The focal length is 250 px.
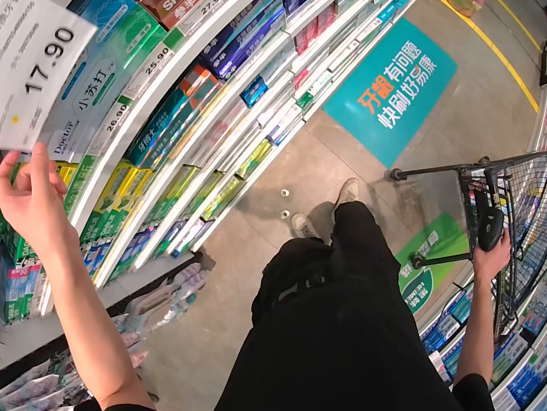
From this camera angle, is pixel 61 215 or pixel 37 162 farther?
pixel 61 215

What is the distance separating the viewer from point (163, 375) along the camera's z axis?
1624 millimetres

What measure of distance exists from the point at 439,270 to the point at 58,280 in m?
1.750

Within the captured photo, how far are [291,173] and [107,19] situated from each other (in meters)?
1.226

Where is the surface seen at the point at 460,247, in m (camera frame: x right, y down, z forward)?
(1.228, 0.239, 1.283)

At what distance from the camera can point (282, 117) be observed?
1.035 metres

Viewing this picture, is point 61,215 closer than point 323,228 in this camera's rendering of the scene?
Yes

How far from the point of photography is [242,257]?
1.461 m

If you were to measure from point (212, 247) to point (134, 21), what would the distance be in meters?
1.327

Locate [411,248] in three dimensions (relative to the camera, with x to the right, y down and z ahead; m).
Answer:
(0.831, 0.237, 1.320)

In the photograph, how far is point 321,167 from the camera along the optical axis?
135.6cm

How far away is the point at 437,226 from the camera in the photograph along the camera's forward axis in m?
1.297

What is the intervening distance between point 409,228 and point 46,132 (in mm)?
1532

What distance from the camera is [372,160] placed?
133.3cm

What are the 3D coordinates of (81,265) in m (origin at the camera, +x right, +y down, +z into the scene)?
(-0.192, 0.059, 0.193)

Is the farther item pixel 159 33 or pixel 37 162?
pixel 159 33

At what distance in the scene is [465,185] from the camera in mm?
847

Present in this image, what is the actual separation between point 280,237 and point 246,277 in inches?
12.97

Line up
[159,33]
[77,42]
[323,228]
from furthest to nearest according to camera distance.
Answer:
[323,228] > [159,33] > [77,42]

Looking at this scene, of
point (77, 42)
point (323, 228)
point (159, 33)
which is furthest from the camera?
point (323, 228)

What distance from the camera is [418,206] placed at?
1.287 m

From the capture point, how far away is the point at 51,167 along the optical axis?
18.2 centimetres

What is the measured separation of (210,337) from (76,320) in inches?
62.76
